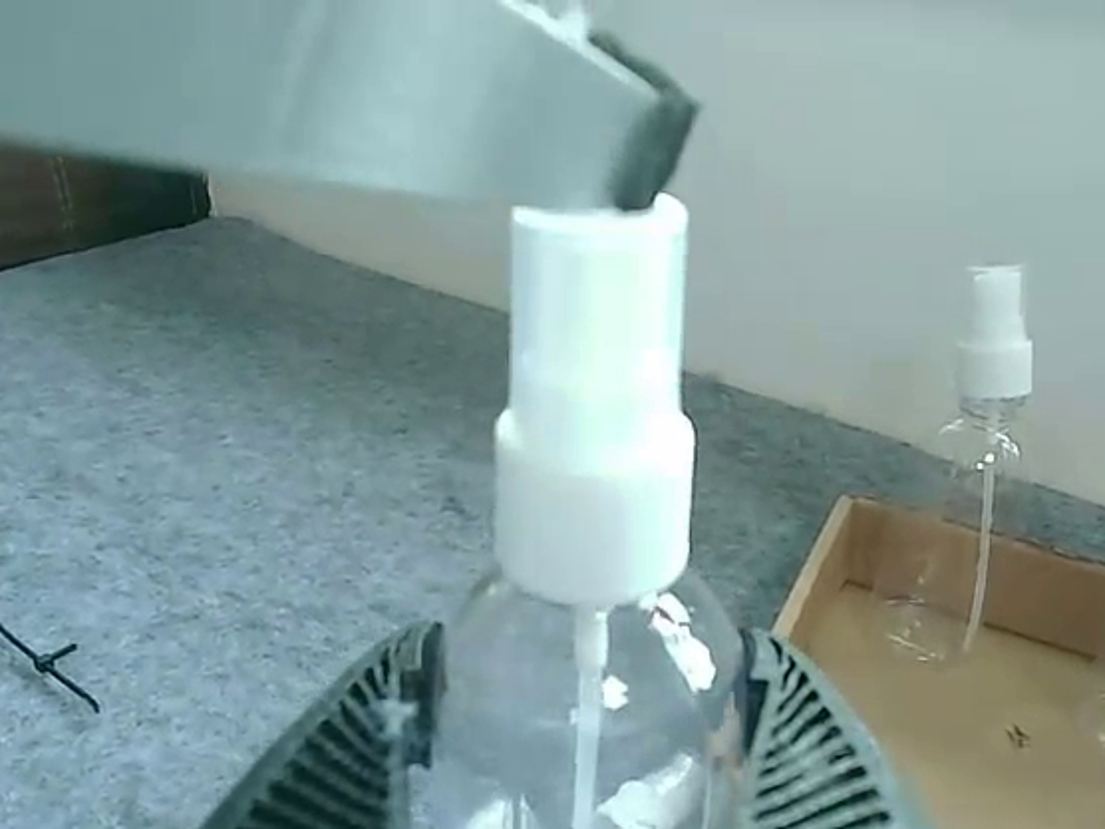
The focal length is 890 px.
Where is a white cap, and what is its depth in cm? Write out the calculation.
Pixel: (593, 432)
Edges: (595, 213), (595, 607)
Span in pixels = 607 - 213 = 394 px
True span ≈ 4.4 cm
Depth = focal length * true span / span in pixels = 890 * 4.4 / 394 = 9.9 cm
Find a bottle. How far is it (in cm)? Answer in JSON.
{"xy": [929, 571], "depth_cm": 35.5}
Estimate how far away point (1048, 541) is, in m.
0.41
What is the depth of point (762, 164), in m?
0.47
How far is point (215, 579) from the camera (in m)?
0.36
